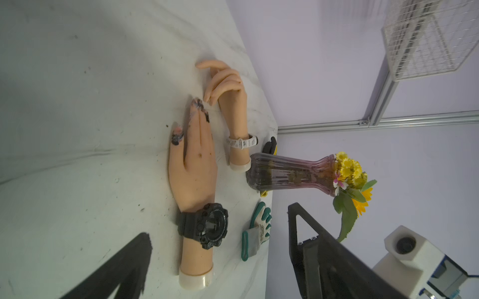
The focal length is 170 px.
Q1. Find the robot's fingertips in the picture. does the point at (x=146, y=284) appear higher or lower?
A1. lower

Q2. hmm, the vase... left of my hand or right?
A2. right

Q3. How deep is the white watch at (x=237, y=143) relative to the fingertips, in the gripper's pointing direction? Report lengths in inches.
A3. 9.3

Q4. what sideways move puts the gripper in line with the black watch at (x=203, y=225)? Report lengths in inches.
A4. left: 1.6

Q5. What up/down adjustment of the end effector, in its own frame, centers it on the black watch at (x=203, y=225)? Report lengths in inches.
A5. down: 3.6

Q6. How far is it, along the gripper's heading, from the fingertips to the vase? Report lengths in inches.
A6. 12.5

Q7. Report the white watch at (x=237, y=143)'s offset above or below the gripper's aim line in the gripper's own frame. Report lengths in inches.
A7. down: 2.2

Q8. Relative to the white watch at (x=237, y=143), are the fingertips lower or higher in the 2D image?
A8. lower

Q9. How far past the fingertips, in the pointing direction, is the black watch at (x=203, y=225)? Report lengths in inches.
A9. 3.4

